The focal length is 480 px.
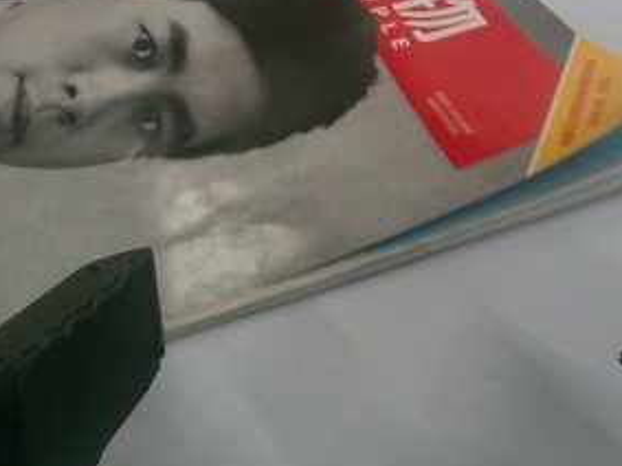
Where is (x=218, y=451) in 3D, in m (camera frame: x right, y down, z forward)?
(-0.020, 0.049, 0.108)

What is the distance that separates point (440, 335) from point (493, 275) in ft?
0.073

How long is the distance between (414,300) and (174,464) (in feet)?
0.221

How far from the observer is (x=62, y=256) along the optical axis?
13.4cm

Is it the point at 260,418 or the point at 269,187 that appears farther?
the point at 269,187

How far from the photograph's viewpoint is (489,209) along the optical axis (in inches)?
5.06

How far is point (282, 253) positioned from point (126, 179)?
5.3 centimetres

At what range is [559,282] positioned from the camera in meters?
0.120

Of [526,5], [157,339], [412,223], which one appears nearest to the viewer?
[157,339]

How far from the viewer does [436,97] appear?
15.1cm

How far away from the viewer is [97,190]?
0.469 feet

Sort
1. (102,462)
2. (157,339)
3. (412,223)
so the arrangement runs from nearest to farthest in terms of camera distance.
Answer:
(157,339) → (102,462) → (412,223)

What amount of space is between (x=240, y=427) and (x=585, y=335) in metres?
0.087

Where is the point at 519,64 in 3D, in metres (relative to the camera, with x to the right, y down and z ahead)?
(0.070, -0.056, 0.155)

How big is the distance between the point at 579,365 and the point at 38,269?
0.461ft

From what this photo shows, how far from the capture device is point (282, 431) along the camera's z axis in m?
0.109

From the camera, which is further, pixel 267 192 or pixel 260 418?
pixel 267 192

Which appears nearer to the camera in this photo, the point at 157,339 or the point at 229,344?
the point at 157,339

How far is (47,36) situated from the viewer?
177 mm

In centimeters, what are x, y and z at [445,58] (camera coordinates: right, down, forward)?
(4.6, -6.0, 16.0)

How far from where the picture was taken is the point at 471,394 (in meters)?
0.109

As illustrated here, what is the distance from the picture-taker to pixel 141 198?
14.1 cm

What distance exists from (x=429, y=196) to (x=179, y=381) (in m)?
0.081
